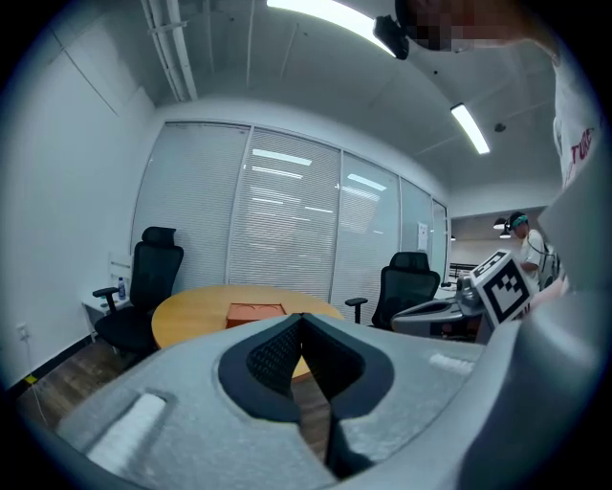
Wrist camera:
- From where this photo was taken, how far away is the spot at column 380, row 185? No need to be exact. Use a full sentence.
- The distance from the camera to the spot at column 380, row 185 is 1.8 m.
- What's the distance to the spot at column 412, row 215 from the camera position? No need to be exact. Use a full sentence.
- The spot at column 412, row 215 appears at a camera distance of 2.1 m.
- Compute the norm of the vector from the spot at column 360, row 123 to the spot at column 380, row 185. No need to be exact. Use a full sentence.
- The spot at column 360, row 123 and the spot at column 380, row 185 are 1.1 m apart.
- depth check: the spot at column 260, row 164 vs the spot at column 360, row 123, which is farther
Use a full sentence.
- Ranking the spot at column 260, row 164 and the spot at column 360, row 123 by depth, the farther comes out as the spot at column 360, row 123.
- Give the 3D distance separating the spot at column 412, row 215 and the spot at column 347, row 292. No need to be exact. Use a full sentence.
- The segment joining the spot at column 412, row 215 and the spot at column 347, row 292 has a length of 1.7 m.
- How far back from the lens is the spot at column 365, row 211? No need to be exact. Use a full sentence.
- The spot at column 365, row 211 has a depth from the camera of 1.7 m.
